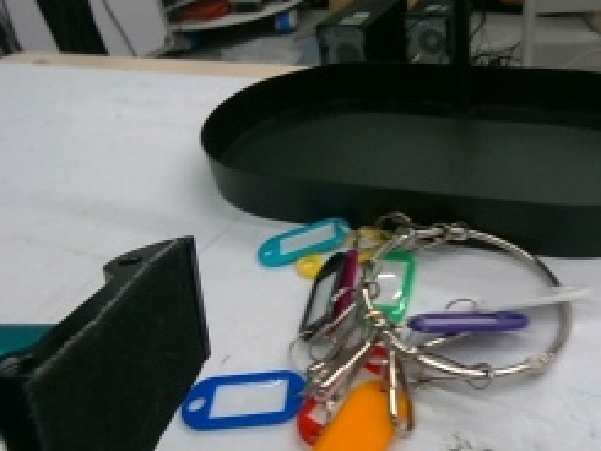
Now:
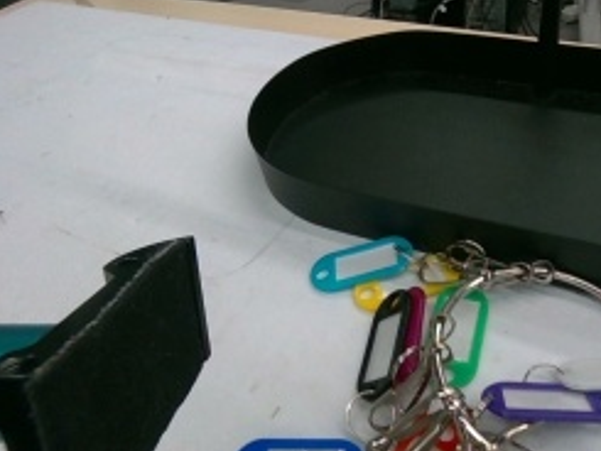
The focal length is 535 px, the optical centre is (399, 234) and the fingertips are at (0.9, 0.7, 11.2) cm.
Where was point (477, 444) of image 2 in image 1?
[399, 351]
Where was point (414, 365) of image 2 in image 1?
[347, 304]
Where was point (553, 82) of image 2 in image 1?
[471, 100]
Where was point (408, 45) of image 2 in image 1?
[344, 76]
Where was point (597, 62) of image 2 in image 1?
[505, 80]
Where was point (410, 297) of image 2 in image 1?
[345, 258]
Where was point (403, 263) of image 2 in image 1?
[341, 235]
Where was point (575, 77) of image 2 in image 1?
[489, 95]
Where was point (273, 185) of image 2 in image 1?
[225, 187]
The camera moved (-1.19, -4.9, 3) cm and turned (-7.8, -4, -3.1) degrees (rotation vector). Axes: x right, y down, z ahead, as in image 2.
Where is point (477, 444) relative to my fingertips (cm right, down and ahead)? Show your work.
Same point in image 1: (399, 351)
Lens distortion: small
With the camera's turn undone = (399, 351) rotated by (7.8, 4, 3.1) degrees = (432, 277)
Disparity in y = 277 − 444 = -167 px
Pixels from centre = 277 − 234 = 43 px
Depth = (focal length × move down − pixels from centre × move ahead) ÷ disparity = (535 × (-4.9) − 43 × 3) ÷ (-167) = (-2621.5 − 129) ÷ (-167) = -2750.5 ÷ (-167) = 16.5 cm
Right of the camera = (x − centre x) × depth ÷ focal length = (477 − 399) × 16.5 ÷ 535 = 2.4 cm
Down from the camera = (y − centre y) × depth ÷ focal length = (444 − 234) × 16.5 ÷ 535 = 6.5 cm
From the fingertips = (right, down, depth) − fingertips = (2.4, 6.5, 16.5) − (0.9, 0.7, 11.2) = (1.5, 5.8, 5.3) cm
Between the fingers? no
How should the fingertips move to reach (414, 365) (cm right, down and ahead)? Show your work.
Same point in image 1: (347, 304)
Lens distortion: small
With the camera's turn undone = (347, 304) rotated by (7.8, 4, 3.1) degrees = (383, 229)
Disparity in y = 229 − 365 = -136 px
Pixels from centre = 229 − 234 = -5 px
Depth = (focal length × move down − pixels from centre × move ahead) ÷ disparity = (535 × (-4.9) − (-5) × 3) ÷ (-136) = (-2621.5 − (-15)) ÷ (-136) = -2606.5 ÷ (-136) = 19.2 cm
Right of the camera = (x − centre x) × depth ÷ focal length = (414 − 399) × 19.2 ÷ 535 = 0.5 cm
Down from the camera = (y − centre y) × depth ÷ focal length = (365 − 234) × 19.2 ÷ 535 = 4.7 cm
From the fingertips = (right, down, depth) − fingertips = (0.5, 4.7, 19.2) − (0.9, 0.7, 11.2) = (-0.4, 4.0, 8.0) cm
Between the fingers? no
